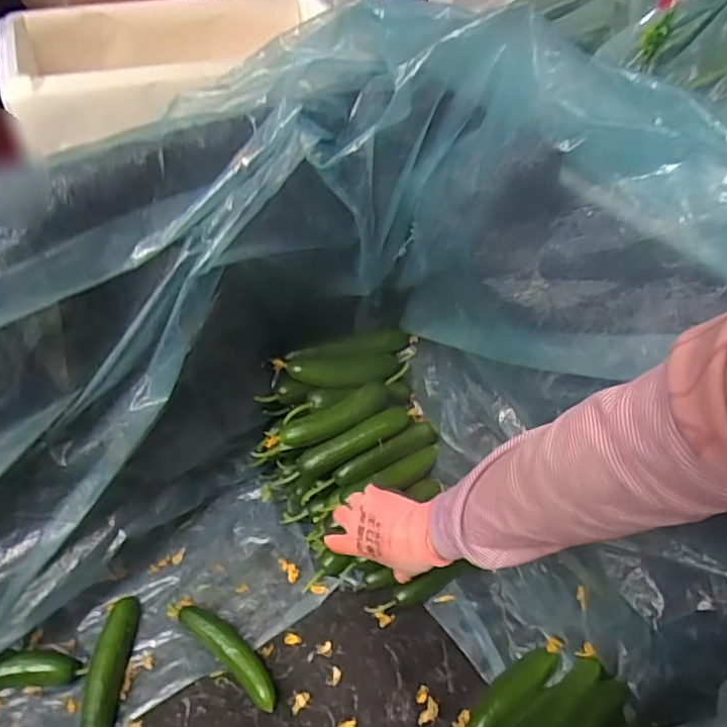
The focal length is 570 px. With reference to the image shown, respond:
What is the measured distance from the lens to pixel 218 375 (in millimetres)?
641

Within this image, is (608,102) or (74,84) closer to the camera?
(608,102)

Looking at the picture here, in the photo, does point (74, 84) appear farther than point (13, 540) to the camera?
Yes

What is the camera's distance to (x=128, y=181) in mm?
448

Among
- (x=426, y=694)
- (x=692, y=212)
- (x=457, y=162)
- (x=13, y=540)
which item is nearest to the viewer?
(x=692, y=212)

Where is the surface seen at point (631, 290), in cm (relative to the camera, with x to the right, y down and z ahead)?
(18.9, -5.0, 42.0)

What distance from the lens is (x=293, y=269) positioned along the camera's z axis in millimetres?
577

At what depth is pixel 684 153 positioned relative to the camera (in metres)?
0.39

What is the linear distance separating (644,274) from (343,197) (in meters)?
0.25

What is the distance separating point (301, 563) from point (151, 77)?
0.59 m

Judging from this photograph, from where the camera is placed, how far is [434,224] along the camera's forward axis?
0.50m

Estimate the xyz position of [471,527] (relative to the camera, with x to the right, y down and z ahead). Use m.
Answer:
(0.092, 0.142, 0.485)

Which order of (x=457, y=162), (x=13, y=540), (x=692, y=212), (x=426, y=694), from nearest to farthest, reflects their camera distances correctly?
(x=692, y=212) < (x=457, y=162) < (x=13, y=540) < (x=426, y=694)

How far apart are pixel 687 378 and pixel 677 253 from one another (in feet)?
0.44

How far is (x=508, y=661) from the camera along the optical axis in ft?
2.10

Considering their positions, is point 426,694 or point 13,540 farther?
point 426,694

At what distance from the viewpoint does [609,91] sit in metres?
0.41

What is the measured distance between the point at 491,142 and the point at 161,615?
1.977ft

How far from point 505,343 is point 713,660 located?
0.32m

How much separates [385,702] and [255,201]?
20.64 inches

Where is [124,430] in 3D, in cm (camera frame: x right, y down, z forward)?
(-23.4, 6.6, 54.1)

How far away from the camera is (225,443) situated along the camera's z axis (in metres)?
0.71

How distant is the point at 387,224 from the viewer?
1.743 ft
